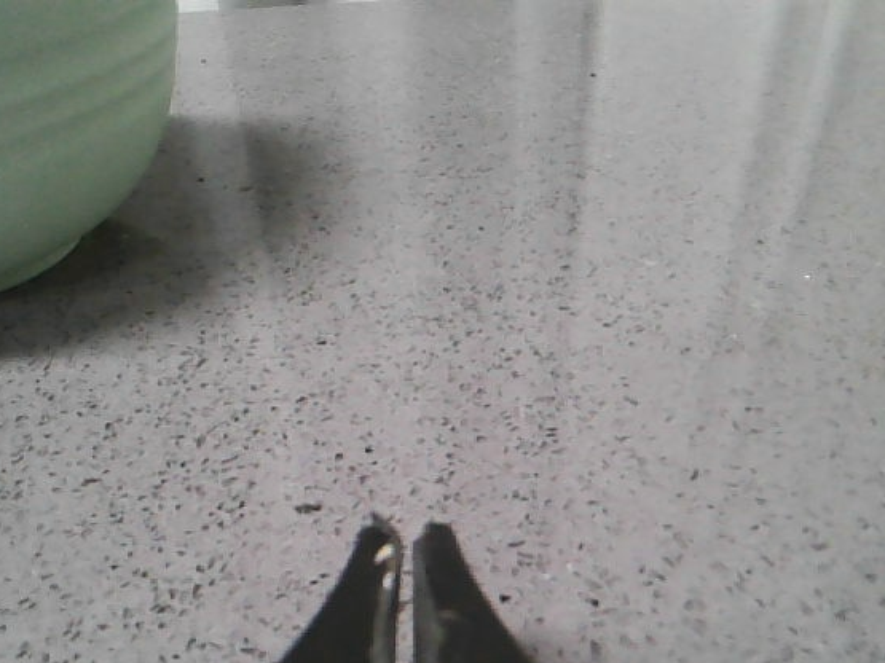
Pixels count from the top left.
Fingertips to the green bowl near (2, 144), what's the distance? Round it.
0.16 m
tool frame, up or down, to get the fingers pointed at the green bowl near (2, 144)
up
